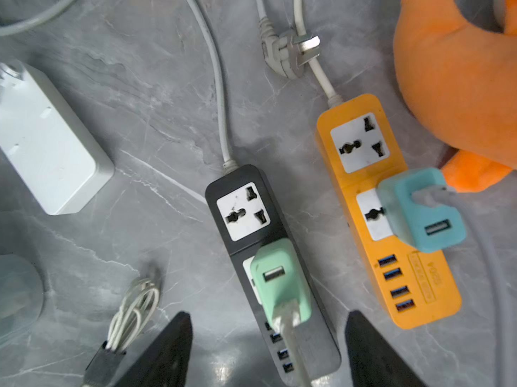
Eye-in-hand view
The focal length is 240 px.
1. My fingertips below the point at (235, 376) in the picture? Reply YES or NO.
NO
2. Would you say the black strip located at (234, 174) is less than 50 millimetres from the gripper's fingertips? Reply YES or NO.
NO
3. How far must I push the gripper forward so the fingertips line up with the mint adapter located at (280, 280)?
around 3.7 centimetres
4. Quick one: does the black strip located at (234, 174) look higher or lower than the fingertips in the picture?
higher
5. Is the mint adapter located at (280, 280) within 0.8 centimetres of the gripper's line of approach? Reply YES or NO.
NO
